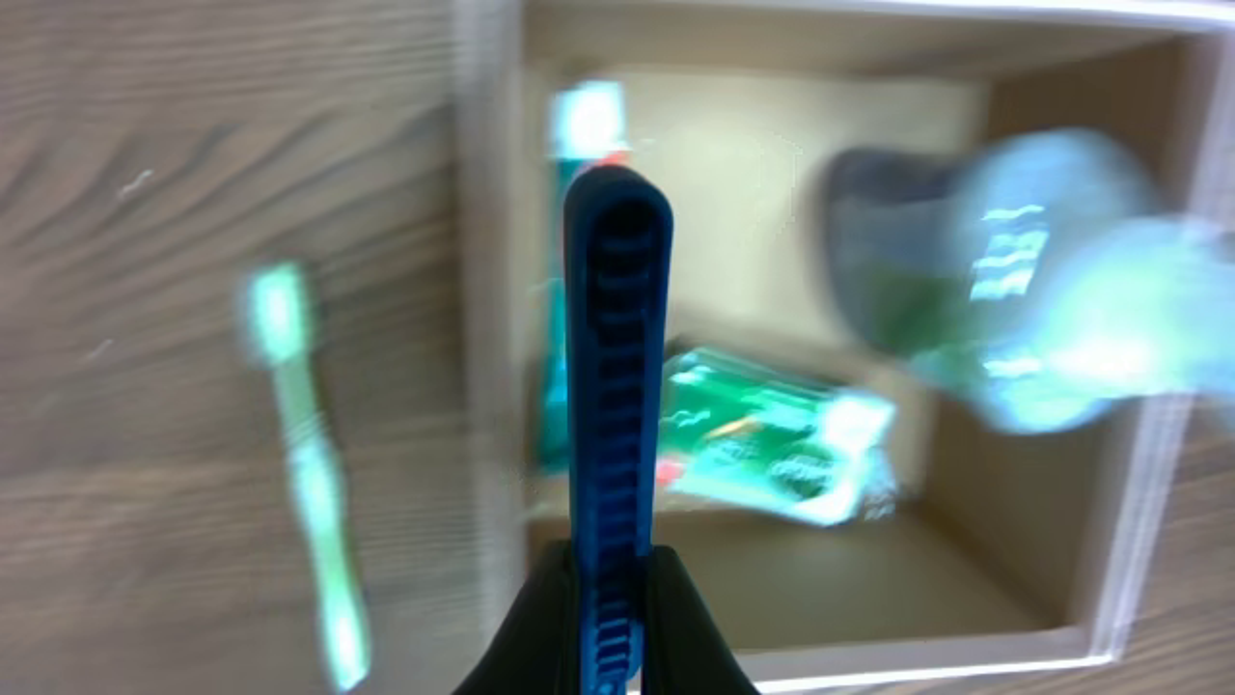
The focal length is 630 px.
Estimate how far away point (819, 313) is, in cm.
26.0
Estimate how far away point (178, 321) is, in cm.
23.4
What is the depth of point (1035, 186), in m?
0.152
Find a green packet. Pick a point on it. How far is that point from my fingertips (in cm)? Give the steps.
Where the fingertips would meet: pixel (613, 571), depth ≈ 9.5 cm
Green packet: pixel (768, 435), depth ≈ 23.9 cm
Forward = object depth − fingertip depth = 23.9 − 9.5 = 14.4 cm
Right of the fingertips ≈ 5.8 cm
Down from the fingertips ≈ -0.1 cm
Distance = √(forward² + right² + down²) = √(14.4² + 5.8² + (-0.1)²) = 15.5 cm
